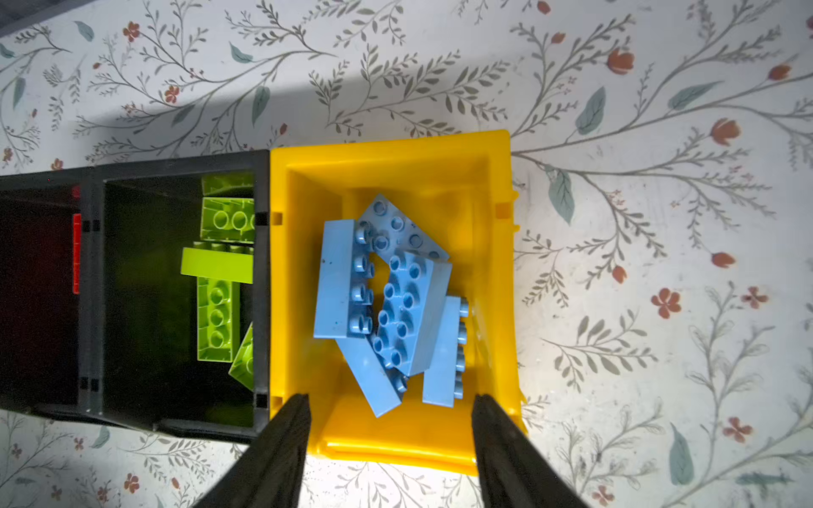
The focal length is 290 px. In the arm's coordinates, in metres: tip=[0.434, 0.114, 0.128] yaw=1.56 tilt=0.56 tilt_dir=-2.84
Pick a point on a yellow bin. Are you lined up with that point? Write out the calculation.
Yellow bin: at (386, 147)
Going straight down, the gripper lands at: (418, 353)
Error right in the picture ≈ -0.012 m
Error up in the picture ≈ 0.100 m
Picture right, in the arm's axes = (cos(yaw), sin(yaw)) = (cos(1.56), sin(1.56)) = (0.011, 1.000)
Picture up, in the arm's axes = (-sin(yaw), cos(yaw)) = (-1.000, 0.011)
Move = error right · picture right + error up · picture up = -0.012 · (0.011, 1.000) + 0.100 · (-1.000, 0.011) = (-0.100, -0.011) m
New position = tip + move = (0.434, 0.114) + (-0.100, -0.011) = (0.334, 0.103) m
Distance to move = √((-0.100)² + (-0.011)²) = 0.101 m
Lined up (within 0.02 m)? 0.101 ≥ 0.02, so no
